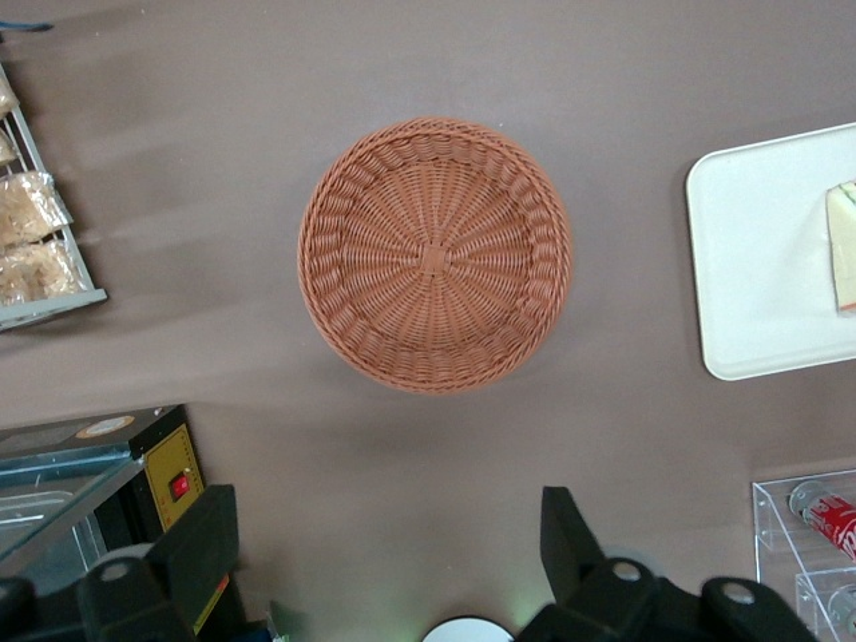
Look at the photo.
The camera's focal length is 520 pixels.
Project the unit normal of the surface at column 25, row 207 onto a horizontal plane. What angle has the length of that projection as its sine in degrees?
about 13 deg
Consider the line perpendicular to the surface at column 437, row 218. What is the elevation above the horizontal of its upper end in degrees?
about 90 deg
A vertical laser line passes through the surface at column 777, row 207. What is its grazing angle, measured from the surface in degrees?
about 90 deg
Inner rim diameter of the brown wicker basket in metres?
about 0.276 meters
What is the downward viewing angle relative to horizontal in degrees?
about 78 deg
